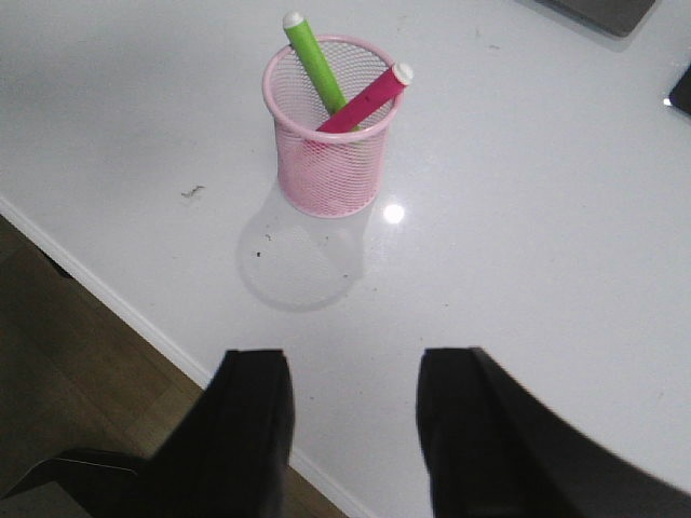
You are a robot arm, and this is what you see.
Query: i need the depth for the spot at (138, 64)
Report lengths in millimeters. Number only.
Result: 466
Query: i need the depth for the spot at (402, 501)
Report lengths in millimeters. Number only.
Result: 315
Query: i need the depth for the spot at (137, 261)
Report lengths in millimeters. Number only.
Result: 377
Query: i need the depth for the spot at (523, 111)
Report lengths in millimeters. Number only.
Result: 468
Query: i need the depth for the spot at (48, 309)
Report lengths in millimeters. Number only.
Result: 1126
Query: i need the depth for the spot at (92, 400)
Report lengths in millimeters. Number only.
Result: 1044
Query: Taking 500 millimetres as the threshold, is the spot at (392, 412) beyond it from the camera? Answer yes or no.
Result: No.
